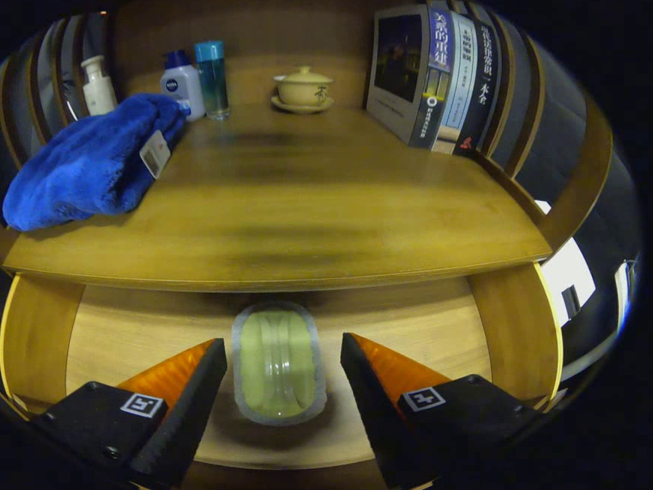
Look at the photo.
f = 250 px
<question>Tell me if the saucer seen at <302, 108> is beyond 0.1 meters from the camera.</question>
<answer>yes</answer>
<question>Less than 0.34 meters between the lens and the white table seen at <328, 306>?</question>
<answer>This photo doesn't show any white table.</answer>
<question>What's the distance from my viewpoint to the blue towel seen at <95, 165>? Roughly is fine. Tell me briefly.</question>
<answer>0.10 meters from the camera.</answer>
<question>Roughly how far is the surface at <393, 299> from the wooden drawer seen at <125, 334> in the actual scene? Roughly is fine. Tell me briefly.</question>
<answer>Looks like 0.30 meters.</answer>
